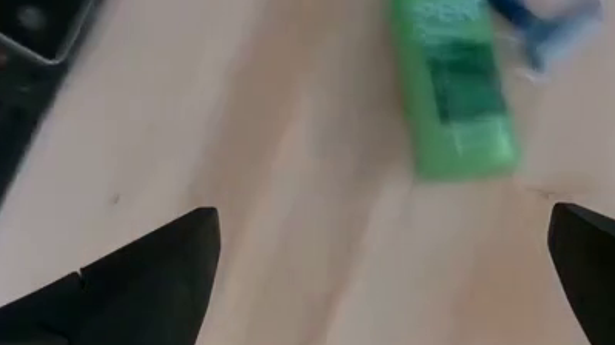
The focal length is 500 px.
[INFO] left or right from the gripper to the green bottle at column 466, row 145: right
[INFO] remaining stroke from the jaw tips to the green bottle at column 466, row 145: 0.06 m
